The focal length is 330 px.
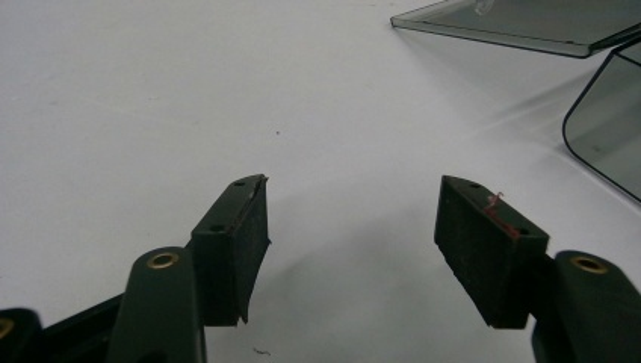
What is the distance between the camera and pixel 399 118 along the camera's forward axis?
0.535ft

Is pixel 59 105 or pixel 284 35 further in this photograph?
pixel 284 35

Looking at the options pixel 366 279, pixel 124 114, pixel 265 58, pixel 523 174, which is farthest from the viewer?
pixel 265 58

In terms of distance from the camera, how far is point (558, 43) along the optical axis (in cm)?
13.2

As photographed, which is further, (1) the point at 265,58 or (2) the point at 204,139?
(1) the point at 265,58

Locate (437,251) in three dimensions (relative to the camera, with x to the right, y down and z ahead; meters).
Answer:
(0.043, 0.026, 0.120)

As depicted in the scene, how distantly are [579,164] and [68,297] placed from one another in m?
0.209

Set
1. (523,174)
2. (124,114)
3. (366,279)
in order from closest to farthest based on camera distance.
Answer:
(366,279)
(523,174)
(124,114)

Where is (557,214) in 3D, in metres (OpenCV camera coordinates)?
(0.093, 0.013, 0.129)

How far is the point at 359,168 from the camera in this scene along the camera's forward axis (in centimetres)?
14.4

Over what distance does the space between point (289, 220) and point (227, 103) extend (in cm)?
8.0

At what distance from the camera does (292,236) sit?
12.5cm

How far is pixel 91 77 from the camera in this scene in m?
0.188

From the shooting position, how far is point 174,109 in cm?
17.0

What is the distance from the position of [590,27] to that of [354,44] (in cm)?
11.7

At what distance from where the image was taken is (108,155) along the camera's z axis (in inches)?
5.96

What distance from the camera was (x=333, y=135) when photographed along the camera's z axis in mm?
157

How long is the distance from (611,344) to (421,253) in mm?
73

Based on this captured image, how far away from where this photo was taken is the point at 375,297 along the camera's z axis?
4.35 inches

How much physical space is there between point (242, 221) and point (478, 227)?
5.5cm

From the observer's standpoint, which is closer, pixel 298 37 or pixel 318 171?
pixel 318 171

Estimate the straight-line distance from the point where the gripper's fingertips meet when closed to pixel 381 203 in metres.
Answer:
0.025

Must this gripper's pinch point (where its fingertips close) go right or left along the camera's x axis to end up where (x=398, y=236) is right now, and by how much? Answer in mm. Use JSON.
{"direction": "right", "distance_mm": 20}

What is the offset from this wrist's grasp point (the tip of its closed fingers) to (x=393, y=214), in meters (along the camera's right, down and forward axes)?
(0.019, 0.005, 0.017)

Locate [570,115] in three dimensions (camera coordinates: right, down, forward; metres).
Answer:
(0.106, -0.028, 0.138)

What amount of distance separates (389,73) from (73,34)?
209mm

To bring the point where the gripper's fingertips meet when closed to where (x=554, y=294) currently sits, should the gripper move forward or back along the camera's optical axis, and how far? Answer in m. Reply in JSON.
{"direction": "back", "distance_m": 0.053}
